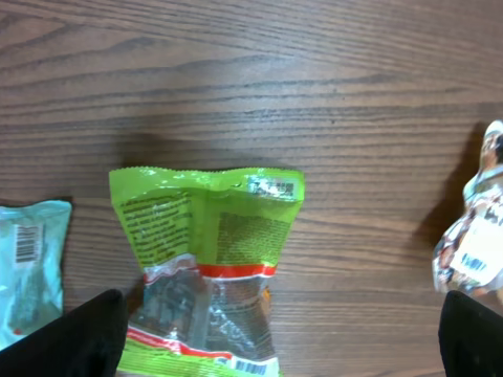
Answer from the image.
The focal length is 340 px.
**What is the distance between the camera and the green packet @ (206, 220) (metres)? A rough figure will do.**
Approx. 0.24 metres

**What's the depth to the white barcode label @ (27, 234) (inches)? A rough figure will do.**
Approx. 9 inches

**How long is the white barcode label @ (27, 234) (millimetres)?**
Approx. 27 millimetres

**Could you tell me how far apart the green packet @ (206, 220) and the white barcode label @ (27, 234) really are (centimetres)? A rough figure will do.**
Approx. 12 centimetres

